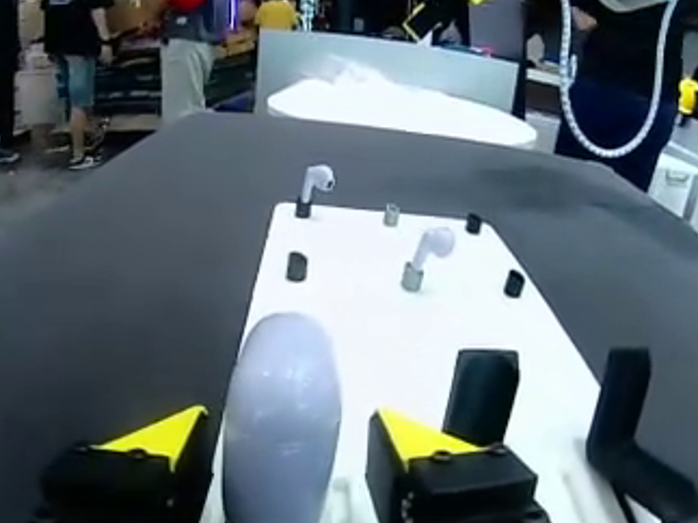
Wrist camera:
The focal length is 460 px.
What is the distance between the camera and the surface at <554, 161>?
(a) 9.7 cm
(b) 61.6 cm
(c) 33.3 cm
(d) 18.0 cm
(b)
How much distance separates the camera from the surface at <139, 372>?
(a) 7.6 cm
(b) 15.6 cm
(b)
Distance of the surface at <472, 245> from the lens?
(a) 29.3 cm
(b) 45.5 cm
(a)
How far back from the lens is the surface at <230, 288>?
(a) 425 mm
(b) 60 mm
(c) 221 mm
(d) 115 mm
(c)
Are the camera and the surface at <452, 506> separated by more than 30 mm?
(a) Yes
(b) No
(a)
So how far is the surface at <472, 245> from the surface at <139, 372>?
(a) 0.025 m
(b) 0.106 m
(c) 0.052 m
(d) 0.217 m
(d)
